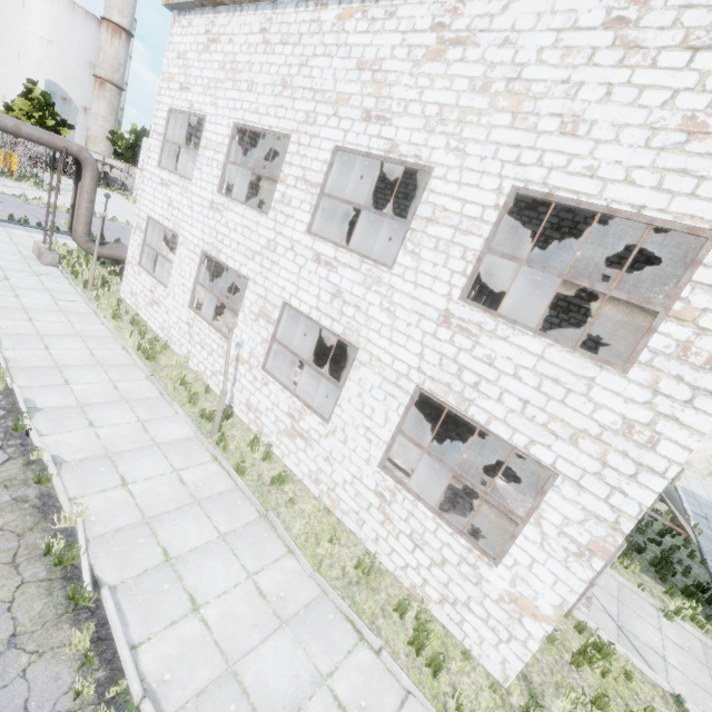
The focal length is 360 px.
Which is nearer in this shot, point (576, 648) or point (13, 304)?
point (576, 648)

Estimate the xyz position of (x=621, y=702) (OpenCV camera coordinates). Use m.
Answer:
(5.16, 6.75, 6.93)

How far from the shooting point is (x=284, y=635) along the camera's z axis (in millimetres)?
5727

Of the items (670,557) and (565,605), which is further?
(670,557)

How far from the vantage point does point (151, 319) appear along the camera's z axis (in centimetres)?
1420

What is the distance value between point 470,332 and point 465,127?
3797 millimetres

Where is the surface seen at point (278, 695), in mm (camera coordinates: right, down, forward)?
(-1082, 4755, 4980)

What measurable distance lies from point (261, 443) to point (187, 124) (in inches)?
531

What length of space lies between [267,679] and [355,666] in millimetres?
1446

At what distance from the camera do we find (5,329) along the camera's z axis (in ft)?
34.1

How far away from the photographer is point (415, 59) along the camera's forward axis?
7.19 meters

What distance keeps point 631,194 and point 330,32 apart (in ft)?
25.6

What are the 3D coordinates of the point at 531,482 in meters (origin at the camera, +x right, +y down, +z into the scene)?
(6.63, 4.77, 13.46)

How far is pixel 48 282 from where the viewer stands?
14.5 m

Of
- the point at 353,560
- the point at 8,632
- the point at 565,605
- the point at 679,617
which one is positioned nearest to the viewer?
the point at 8,632

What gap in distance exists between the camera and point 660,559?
11.9m

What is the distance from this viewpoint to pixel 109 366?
10.7 metres

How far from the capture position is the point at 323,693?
5.23 metres

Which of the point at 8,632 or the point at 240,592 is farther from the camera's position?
the point at 240,592

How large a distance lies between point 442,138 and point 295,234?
4.18m

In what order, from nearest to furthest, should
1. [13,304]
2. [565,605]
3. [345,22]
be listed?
1. [565,605]
2. [345,22]
3. [13,304]

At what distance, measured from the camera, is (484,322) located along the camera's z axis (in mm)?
6445

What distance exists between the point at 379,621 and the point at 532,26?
10700 mm
